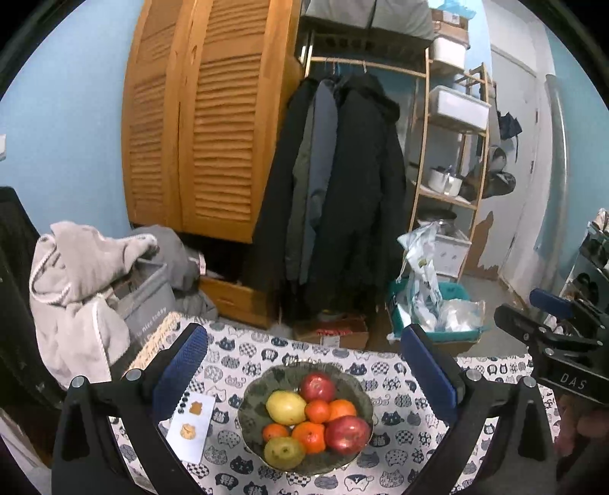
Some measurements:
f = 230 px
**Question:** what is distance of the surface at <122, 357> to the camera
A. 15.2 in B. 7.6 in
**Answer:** A.

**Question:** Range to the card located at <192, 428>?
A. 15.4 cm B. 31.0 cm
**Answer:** B.

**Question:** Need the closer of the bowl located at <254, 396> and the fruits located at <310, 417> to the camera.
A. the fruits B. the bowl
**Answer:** A.

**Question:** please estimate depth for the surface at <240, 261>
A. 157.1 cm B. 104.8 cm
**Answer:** B.

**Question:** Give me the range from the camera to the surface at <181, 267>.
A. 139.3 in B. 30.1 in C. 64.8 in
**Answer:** B.

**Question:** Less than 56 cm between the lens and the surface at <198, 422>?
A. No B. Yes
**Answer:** B.

